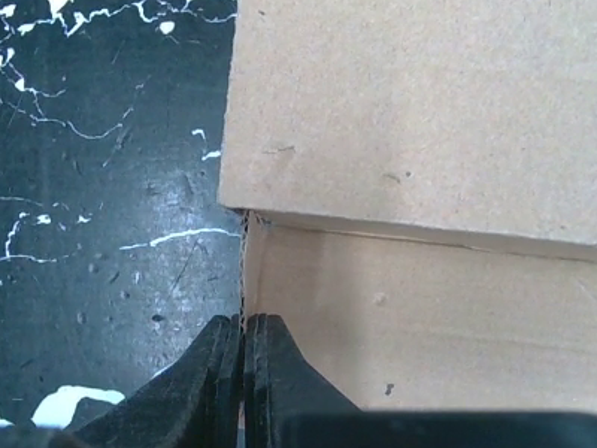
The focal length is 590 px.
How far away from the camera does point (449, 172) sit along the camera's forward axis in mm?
114

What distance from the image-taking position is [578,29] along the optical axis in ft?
0.366

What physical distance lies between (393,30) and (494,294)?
80 millimetres

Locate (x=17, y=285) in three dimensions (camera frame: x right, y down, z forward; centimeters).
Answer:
(-9.2, 2.0, 18.8)

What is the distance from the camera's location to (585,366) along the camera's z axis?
163 millimetres

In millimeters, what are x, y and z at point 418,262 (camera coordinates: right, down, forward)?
(32, 10, 158)

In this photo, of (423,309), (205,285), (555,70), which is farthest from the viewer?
(205,285)

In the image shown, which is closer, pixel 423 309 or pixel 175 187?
pixel 423 309

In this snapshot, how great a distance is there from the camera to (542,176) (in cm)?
11.3

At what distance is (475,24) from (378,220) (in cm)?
4.0

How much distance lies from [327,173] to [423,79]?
2.5 cm

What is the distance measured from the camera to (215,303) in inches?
7.23

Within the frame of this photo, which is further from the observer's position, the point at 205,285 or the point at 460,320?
the point at 205,285

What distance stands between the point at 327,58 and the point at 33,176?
0.387ft

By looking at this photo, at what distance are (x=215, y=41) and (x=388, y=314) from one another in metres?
0.100

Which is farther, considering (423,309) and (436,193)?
(423,309)

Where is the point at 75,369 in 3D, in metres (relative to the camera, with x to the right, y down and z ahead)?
(-0.073, 0.047, 0.186)

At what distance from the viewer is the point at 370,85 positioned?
11.4cm

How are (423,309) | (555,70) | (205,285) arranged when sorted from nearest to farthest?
(555,70) → (423,309) → (205,285)

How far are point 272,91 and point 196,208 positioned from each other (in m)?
0.075

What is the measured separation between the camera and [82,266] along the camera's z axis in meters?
0.187

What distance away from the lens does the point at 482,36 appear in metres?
0.112

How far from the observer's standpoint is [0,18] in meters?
0.191
